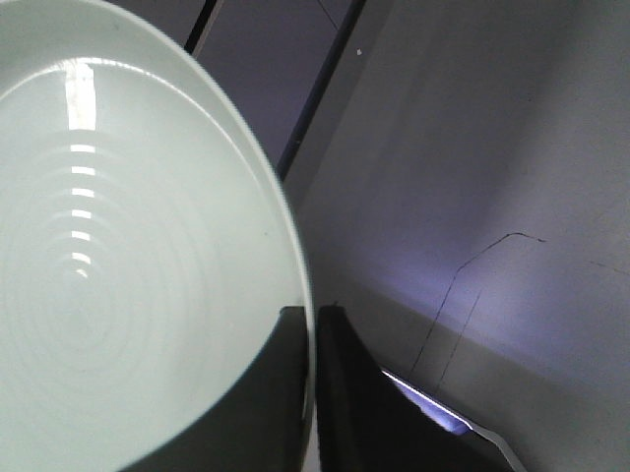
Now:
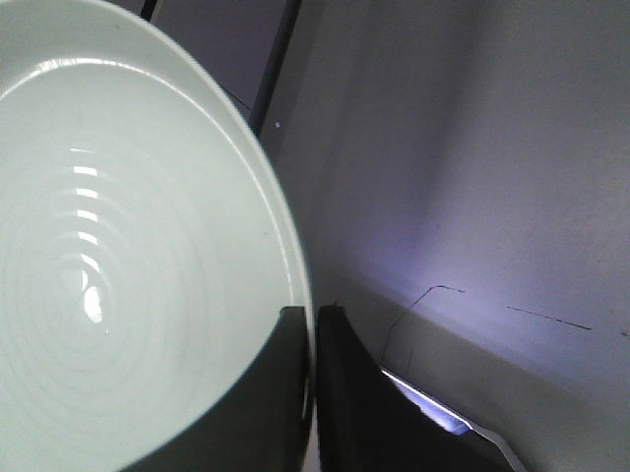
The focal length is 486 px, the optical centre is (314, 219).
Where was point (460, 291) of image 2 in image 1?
[546, 240]
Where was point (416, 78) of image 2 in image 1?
[524, 14]
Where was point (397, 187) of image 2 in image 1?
[488, 127]
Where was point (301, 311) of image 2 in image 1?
on the gripper
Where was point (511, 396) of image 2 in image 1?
[589, 350]
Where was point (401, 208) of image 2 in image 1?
[490, 149]
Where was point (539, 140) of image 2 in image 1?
out of view
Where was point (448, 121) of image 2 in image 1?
[555, 62]
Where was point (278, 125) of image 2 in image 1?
[362, 53]
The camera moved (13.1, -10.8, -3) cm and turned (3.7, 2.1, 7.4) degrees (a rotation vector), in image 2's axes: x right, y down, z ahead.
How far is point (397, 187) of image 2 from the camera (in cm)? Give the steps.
In image 1: (488, 127)
Lens distortion: small
Corrected for the turn = (488, 127) rotated by (-3.7, -2.1, -7.4) degrees = (455, 140)
Disparity in x = 455 - 397 = 58 px
Pixels from centre = 455 - 314 = 141 px
Depth = (focal length * move right - pixels from centre * move ahead) / disparity = (486 * 13.1 - 141 * (-3)) / 58 = (6366.6 - (-423)) / 58 = 6789.6 / 58 = 117.1 cm
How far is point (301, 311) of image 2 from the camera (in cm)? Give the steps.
In image 1: it moves with the camera, so can't triangulate
Estimated depth ~ 11.1 cm
